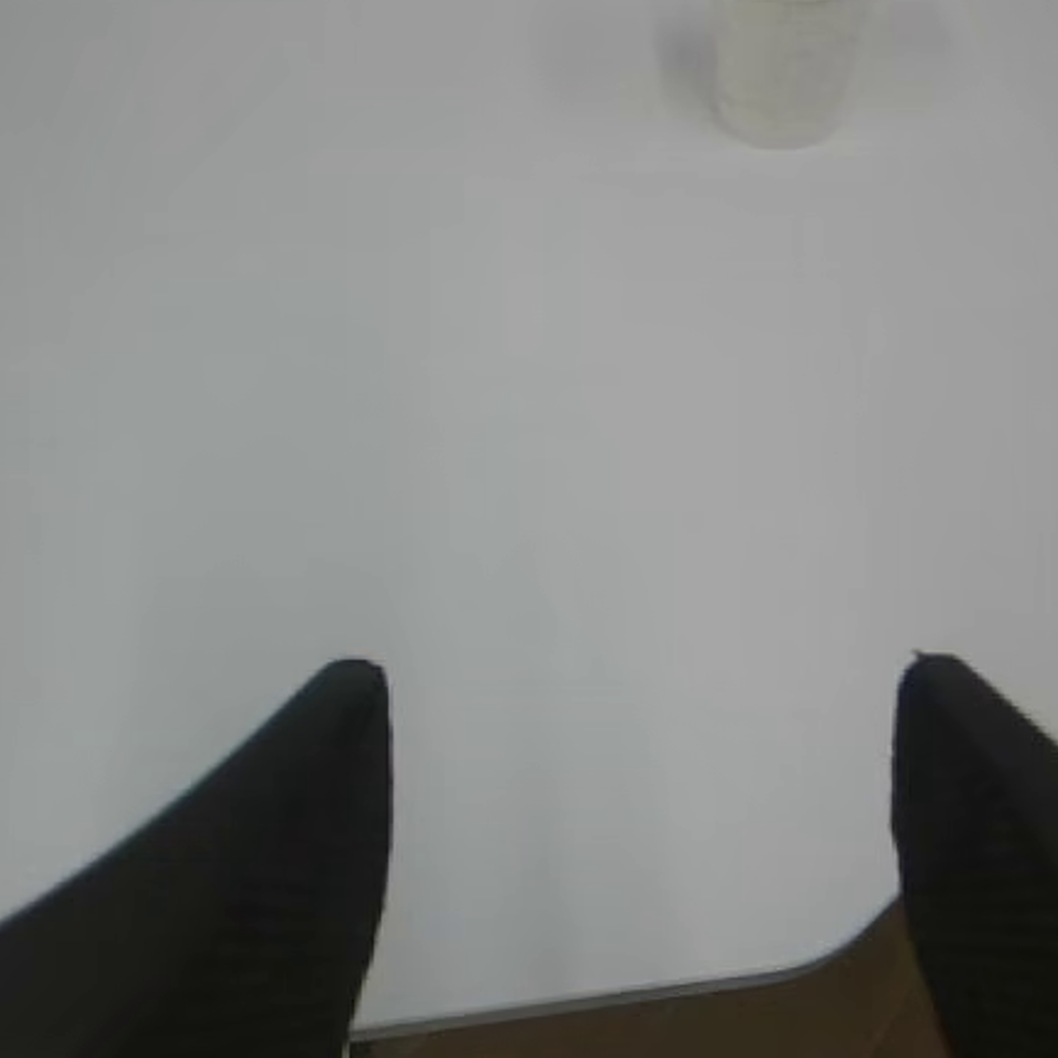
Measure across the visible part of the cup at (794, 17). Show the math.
Physical size ≈ 4.9 cm
Edges: (714, 17), (863, 17)
Size in pixels = 863 − 714 = 149 px
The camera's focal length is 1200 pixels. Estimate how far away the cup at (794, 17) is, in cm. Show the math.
Distance = focal length × physical size / size in pixels = 1200 × 4.9 / 149 = 39.5 cm
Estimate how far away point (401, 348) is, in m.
0.39
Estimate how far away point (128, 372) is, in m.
0.39
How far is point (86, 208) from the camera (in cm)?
42.8
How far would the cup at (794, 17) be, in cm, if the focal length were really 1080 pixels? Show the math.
Distance = focal length × physical size / size in pixels = 1080 × 4.9 / 149 = 35.5 cm
